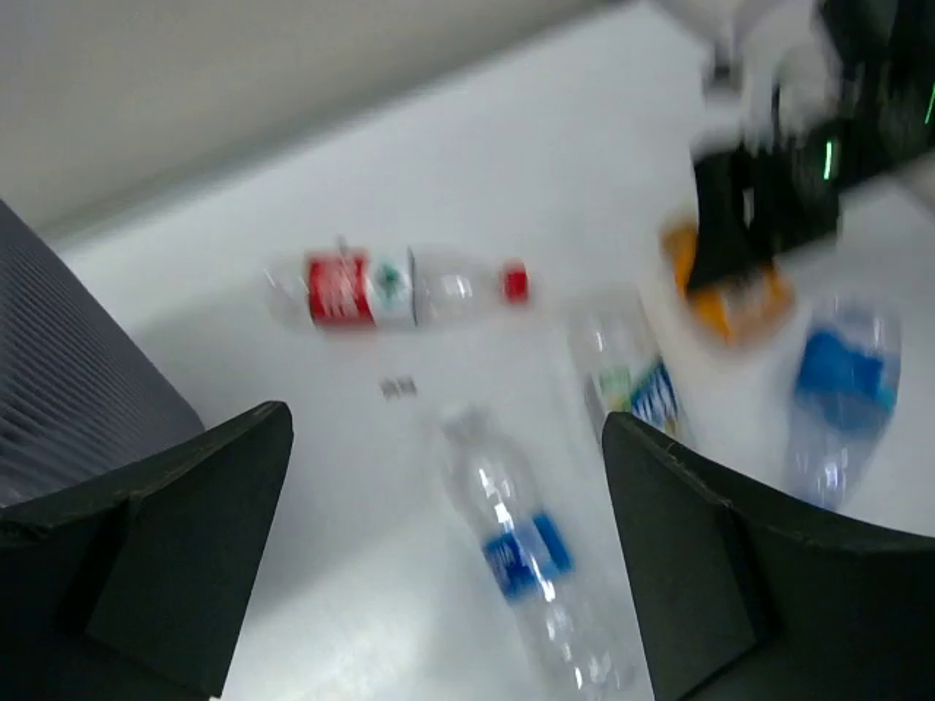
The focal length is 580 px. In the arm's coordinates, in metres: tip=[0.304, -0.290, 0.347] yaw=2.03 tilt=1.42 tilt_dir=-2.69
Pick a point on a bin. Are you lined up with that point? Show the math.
Bin: at (73, 396)
Where the gripper would land if lowered straight down: (455, 600)
Error right in the image ≈ -0.168 m
Error up in the image ≈ 0.051 m
Image right, in the arm's axes = (cos(yaw), sin(yaw)) = (cos(2.03), sin(2.03)) = (-0.443, 0.896)
Image up, in the arm's axes = (-sin(yaw), cos(yaw)) = (-0.896, -0.443)
Move = error right · image right + error up · image up = -0.168 · (-0.443, 0.896) + 0.051 · (-0.896, -0.443) = (0.029, -0.173) m
Target = tip + move = (0.304, -0.290) + (0.029, -0.173) = (0.333, -0.463) m
Distance to move = √(0.029² + (-0.173)²) = 0.175 m
Lined up (within 0.02 m)? 0.175 ≥ 0.02, so no
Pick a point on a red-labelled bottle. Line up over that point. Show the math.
Red-labelled bottle: at (387, 288)
Where the gripper would land if lowered straight down: (455, 600)
Error right in the image ≈ -0.060 m
Error up in the image ≈ 0.235 m
Image right, in the arm's axes = (cos(yaw), sin(yaw)) = (cos(2.03), sin(2.03)) = (-0.443, 0.896)
Image up, in the arm's axes = (-sin(yaw), cos(yaw)) = (-0.896, -0.443)
Move = error right · image right + error up · image up = -0.060 · (-0.443, 0.896) + 0.235 · (-0.896, -0.443) = (-0.184, -0.158) m
Target = tip + move = (0.304, -0.290) + (-0.184, -0.158) = (0.120, -0.448) m
Distance to move = √((-0.184)² + (-0.158)²) = 0.243 m
Lined up before the move (within 0.02 m)? 0.243 ≥ 0.02, so no
